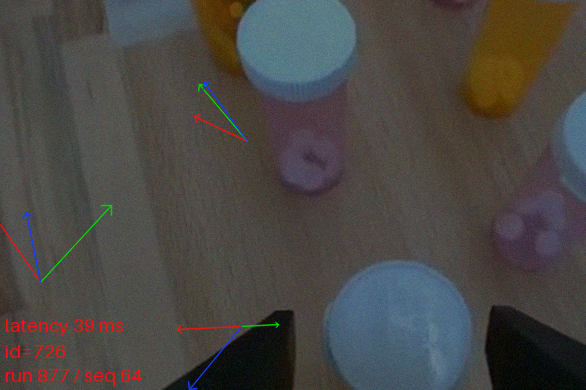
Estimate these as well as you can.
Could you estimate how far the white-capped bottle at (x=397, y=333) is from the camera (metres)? The picture puts the white-capped bottle at (x=397, y=333) at a depth of 0.091 m.
